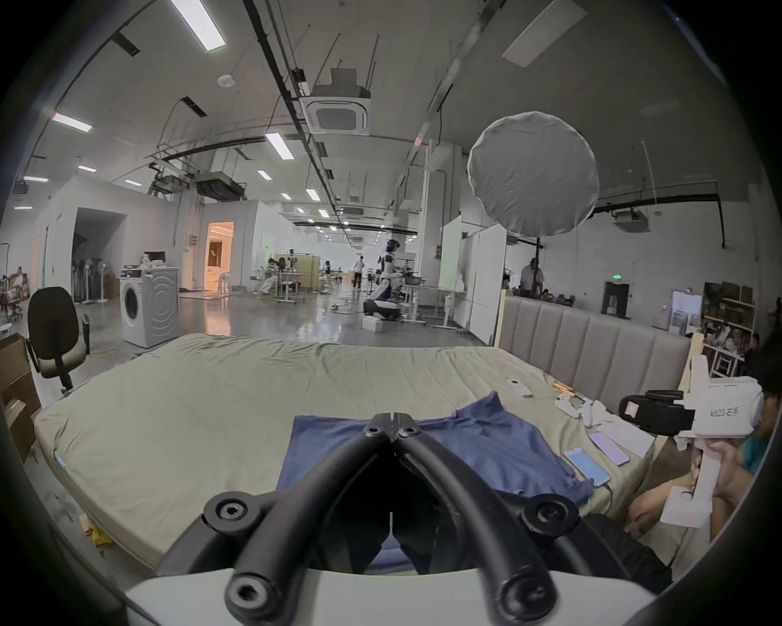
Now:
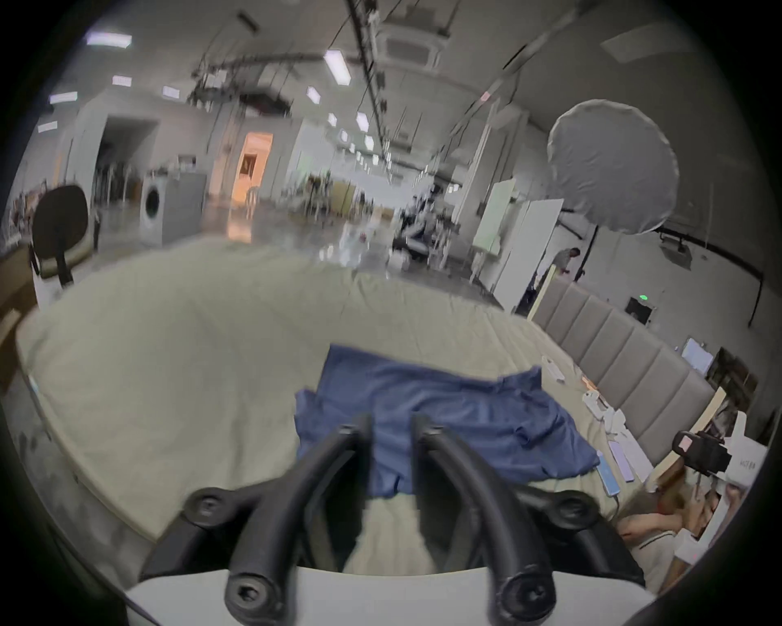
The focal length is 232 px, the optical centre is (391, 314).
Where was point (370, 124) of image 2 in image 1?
[320, 194]
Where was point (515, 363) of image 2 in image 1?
[474, 394]
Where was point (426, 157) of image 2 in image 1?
[379, 214]
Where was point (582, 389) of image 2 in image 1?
[554, 395]
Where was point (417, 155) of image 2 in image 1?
[371, 215]
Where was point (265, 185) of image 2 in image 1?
[234, 271]
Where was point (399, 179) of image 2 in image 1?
[359, 242]
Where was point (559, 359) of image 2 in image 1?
[526, 375]
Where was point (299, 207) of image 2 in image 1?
[270, 289]
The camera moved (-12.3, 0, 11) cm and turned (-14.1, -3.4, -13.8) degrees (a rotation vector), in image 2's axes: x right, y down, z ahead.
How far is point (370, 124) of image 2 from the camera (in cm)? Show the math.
In image 1: (320, 194)
Lens distortion: too large to triangulate
Estimated depth ≈ 573.8 cm
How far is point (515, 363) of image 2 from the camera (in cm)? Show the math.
In image 1: (474, 394)
Lens distortion: too large to triangulate
Estimated depth ≈ 70.9 cm
